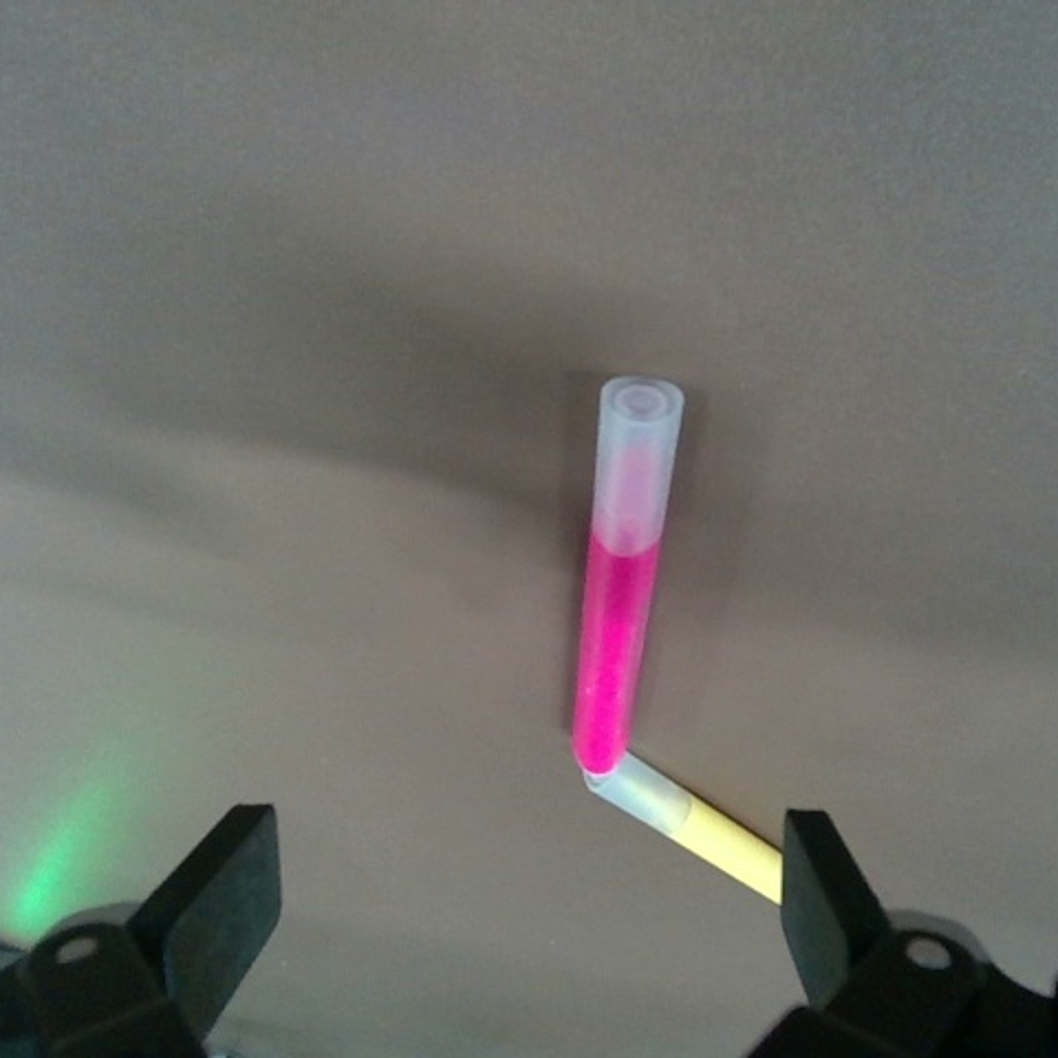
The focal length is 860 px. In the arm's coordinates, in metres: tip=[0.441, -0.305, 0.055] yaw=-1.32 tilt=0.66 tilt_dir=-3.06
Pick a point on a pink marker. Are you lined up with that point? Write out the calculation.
Pink marker: at (620, 638)
Spot straight below the gripper: (571, 614)
Gap right in the picture: about 0.013 m
Gap up in the picture: about 0.001 m
Picture right, in the arm's axes = (cos(yaw), sin(yaw)) = (cos(-1.32), sin(-1.32)) = (0.248, -0.969)
Picture up, in the arm's axes = (-sin(yaw), cos(yaw)) = (0.969, 0.248)
Move = gap right * picture right + gap up * picture up = 0.013 * (0.248, -0.969) + 0.001 * (0.969, 0.248) = (0.004, -0.012) m
Target = tip + move = (0.441, -0.305) + (0.004, -0.012) = (0.445, -0.317) m
Length of the move = sqrt(0.004^2 + (-0.012)^2) = 0.013 m
Lined up (within 0.02 m)? 0.013 < 0.02, so yes
